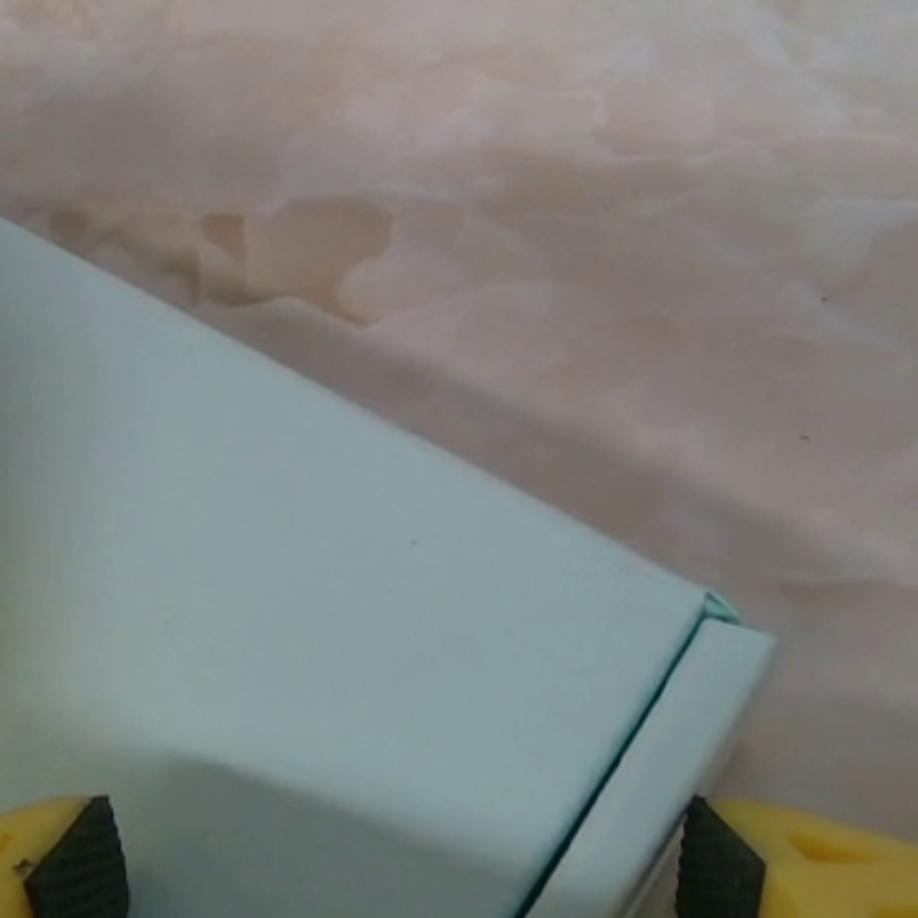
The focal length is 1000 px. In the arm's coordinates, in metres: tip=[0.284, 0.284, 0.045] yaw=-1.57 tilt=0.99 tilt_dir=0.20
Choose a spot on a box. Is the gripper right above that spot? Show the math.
Box: pixel (402, 722)
Going straight down, the gripper lands at: (420, 857)
Offset right in the picture ≈ -0.001 m
Offset up in the picture ≈ 0.014 m
Picture right, in the arm's axes = (cos(yaw), sin(yaw)) = (cos(-1.57), sin(-1.57)) = (0.001, -1.000)
Picture up, in the arm's axes = (-sin(yaw), cos(yaw)) = (1.000, 0.001)
Move = offset right × picture right + offset up × picture up = -0.001 × (0.001, -1.000) + 0.014 × (1.000, 0.001) = (0.014, 0.001) m
Target = tip + move = (0.284, 0.284) + (0.014, 0.001) = (0.298, 0.285) m
Length of the move = √(0.014² + 0.001²) = 0.014 m
Lined up (within 0.02 m)? 0.014 < 0.02, so yes
